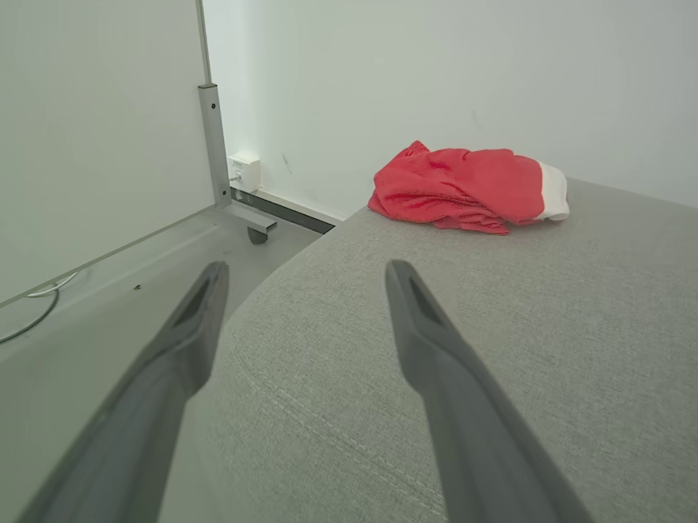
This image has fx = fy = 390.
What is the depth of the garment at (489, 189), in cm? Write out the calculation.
True size ≈ 19.0 cm
Opposite edges: (374, 176), (566, 199)
Apparent size = √((566 − 374)² + (199 − 176)²) = 193 px
Distance from the camera = focal length × true size / apparent size = 390 × 19.0 / 193 = 38.4 cm
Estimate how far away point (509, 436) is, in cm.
6.2
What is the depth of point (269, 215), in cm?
113.5
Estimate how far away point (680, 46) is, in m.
0.502
